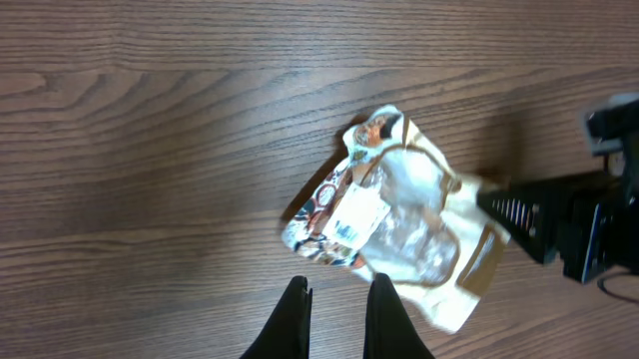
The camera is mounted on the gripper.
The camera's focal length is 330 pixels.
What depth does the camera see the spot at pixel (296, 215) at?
284 mm.

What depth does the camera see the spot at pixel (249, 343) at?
302 mm.

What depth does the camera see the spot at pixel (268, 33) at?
264 mm.

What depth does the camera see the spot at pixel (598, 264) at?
235 mm.

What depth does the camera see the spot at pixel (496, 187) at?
336 mm.

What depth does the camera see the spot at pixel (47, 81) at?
236 mm.

